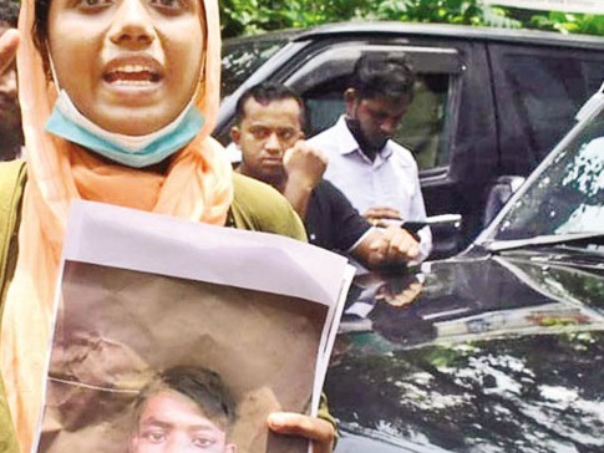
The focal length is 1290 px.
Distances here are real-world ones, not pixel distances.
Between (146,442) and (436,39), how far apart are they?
4.45 metres

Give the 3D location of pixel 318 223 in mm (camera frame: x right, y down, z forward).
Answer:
(56, -11, 4481)

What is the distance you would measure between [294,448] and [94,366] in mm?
265

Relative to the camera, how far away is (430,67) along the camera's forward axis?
5745mm

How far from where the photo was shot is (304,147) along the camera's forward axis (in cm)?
434

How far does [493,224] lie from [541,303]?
725mm

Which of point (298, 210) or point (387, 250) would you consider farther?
point (298, 210)

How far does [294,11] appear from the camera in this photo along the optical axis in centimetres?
923

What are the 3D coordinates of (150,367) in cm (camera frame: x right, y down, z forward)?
(-18, 17, 154)

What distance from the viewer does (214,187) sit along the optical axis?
5.76 ft

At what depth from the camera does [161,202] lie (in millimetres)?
1721

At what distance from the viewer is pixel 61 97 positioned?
1.71m

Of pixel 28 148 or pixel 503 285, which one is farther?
pixel 503 285

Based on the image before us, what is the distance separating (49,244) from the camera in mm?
1663

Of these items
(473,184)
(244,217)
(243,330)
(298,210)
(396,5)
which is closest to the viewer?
(243,330)

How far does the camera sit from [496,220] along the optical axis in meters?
3.52

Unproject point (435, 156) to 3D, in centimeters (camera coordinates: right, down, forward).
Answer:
(59, -31, 575)

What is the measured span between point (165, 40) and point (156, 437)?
0.53 m

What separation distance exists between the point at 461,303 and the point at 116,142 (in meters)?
1.36

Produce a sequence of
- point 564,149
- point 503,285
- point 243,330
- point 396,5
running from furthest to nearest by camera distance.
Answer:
point 396,5 → point 564,149 → point 503,285 → point 243,330

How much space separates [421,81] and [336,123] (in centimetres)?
48

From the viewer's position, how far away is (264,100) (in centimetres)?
481
